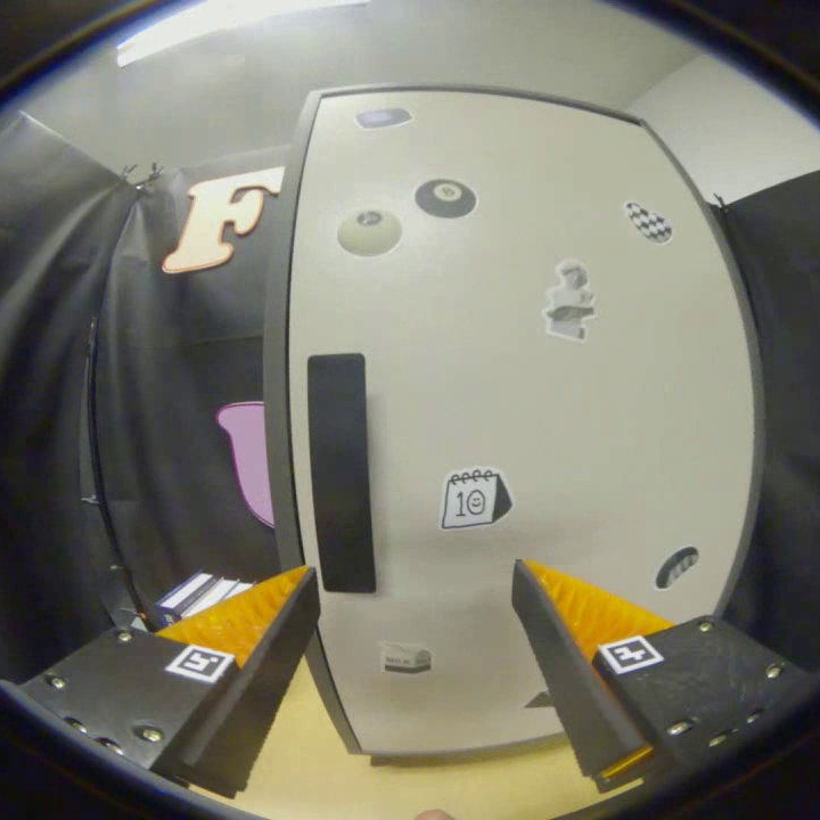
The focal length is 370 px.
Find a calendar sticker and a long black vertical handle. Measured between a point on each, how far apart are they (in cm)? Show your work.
Calendar sticker: pixel (474, 499), depth ≈ 21.7 cm
Long black vertical handle: pixel (341, 473), depth ≈ 19.5 cm
Difference across the image ≈ 7.8 cm
Depth difference = 21.7 − 19.5 = 2.2 cm
Distance = √(difference across the image² + depth difference²) = √(7.8² + 2.2²) = 8.1 cm
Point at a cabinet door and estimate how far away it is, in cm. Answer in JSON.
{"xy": [546, 433], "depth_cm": 21.5}
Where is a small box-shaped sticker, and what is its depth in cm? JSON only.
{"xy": [406, 657], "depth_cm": 22.7}
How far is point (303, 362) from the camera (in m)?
0.210
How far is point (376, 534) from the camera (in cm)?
21.7
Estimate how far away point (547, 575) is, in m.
0.130
